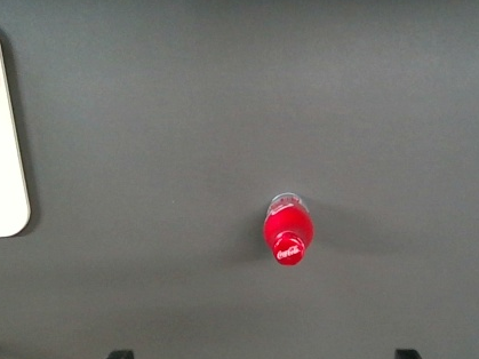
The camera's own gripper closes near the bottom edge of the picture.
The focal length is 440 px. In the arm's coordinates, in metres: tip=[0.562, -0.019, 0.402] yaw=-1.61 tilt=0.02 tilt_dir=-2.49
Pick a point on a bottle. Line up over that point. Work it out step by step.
Bottle: at (288, 231)
Where the gripper would land: (275, 219)
Error right in the picture ~ 0.013 m
Error up in the picture ~ -0.006 m
Picture right, in the arm's axes = (cos(yaw), sin(yaw)) = (cos(-1.61), sin(-1.61)) = (-0.039, -0.999)
Picture up, in the arm's axes = (-sin(yaw), cos(yaw)) = (0.999, -0.039)
Move = error right * picture right + error up * picture up = 0.013 * (-0.039, -0.999) + (-0.006) * (0.999, -0.039) = (-0.007, -0.013) m
Goal = tip + move = (0.562, -0.019) + (-0.007, -0.013) = (0.555, -0.032) m
Length of the move = sqrt((-0.007)**2 + (-0.013)**2) = 0.015 m
Lined up to begin with (within 0.02 m)? 0.015 < 0.02, so yes
